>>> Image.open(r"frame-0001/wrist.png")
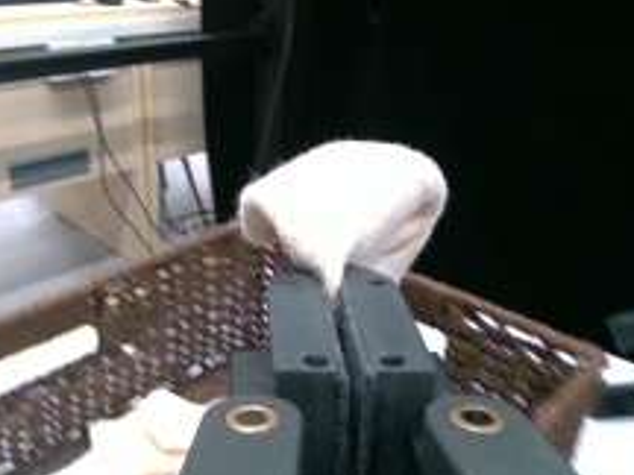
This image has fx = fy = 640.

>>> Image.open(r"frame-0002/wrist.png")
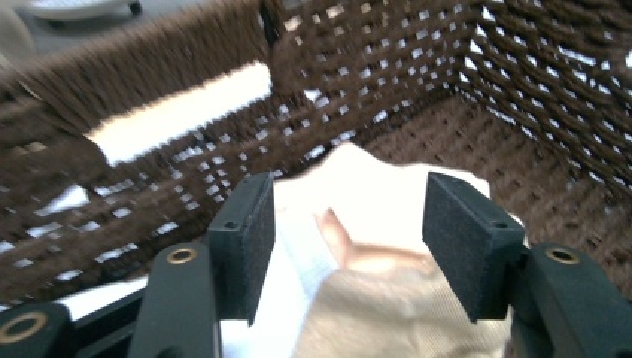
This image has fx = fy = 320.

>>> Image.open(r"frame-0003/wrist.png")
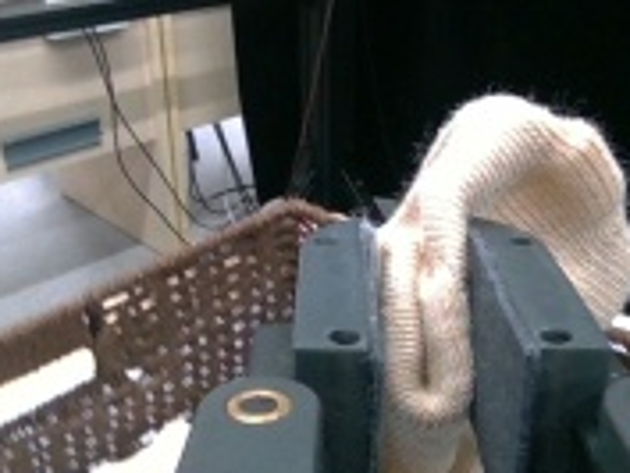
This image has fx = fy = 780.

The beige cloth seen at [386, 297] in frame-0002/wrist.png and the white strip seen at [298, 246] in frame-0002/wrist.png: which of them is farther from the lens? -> The white strip is more distant.
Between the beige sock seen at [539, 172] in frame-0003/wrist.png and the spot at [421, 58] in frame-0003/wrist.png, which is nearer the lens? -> It looks like the beige sock seen at [539, 172] in frame-0003/wrist.png is nearer.
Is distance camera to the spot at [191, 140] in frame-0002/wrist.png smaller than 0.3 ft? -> no
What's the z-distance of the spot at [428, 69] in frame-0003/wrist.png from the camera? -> 5.4 ft or so.
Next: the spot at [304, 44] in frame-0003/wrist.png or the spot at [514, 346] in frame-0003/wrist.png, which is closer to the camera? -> The spot at [514, 346] in frame-0003/wrist.png is nearer.
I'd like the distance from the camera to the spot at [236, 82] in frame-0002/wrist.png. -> Approximately 0.5 ft.
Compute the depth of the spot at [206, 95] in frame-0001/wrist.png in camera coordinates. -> Approximately 5.5 ft.
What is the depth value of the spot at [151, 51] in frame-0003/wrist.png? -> About 5.5 ft.
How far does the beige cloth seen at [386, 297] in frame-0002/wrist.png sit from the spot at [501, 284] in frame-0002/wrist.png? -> It comes to 0.2 ft.
